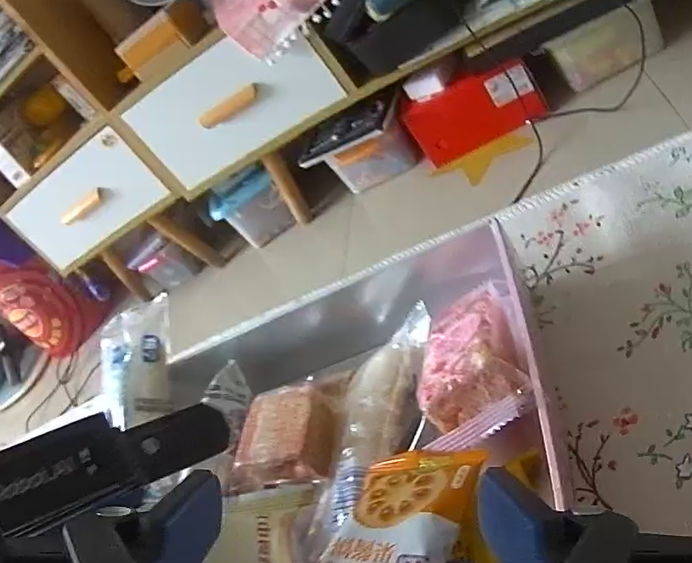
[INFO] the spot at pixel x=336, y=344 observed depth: 0.33m
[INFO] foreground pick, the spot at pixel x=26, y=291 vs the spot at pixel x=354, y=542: The spot at pixel x=354, y=542
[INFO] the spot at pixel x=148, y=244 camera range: 1.31m
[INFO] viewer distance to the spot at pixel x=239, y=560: 0.22m
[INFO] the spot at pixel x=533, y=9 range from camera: 0.87m
